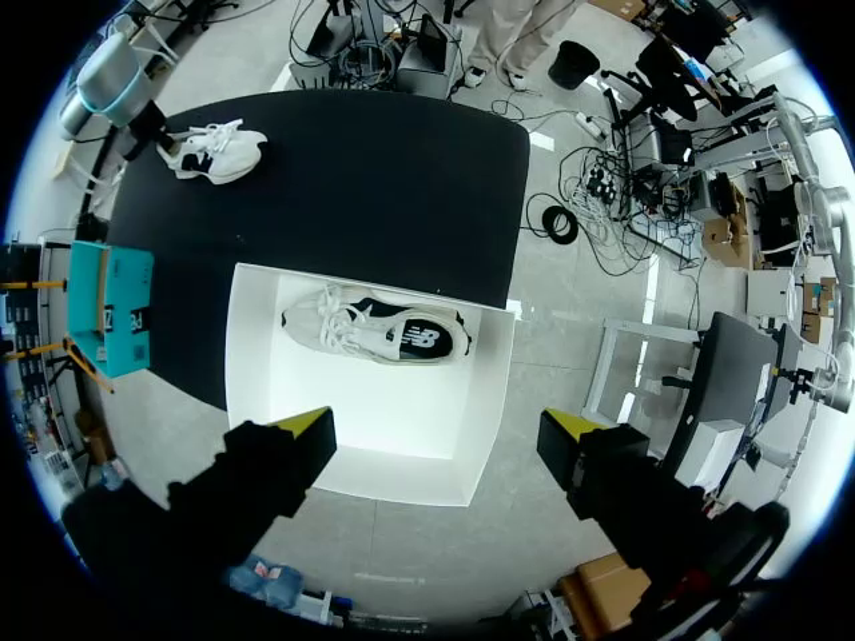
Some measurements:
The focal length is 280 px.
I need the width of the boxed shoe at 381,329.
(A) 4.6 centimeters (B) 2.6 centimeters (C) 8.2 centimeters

(C) 8.2 centimeters

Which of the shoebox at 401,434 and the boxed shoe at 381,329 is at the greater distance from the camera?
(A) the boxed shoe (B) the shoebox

(B) the shoebox

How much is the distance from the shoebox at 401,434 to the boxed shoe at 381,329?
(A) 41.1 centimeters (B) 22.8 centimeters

(B) 22.8 centimeters

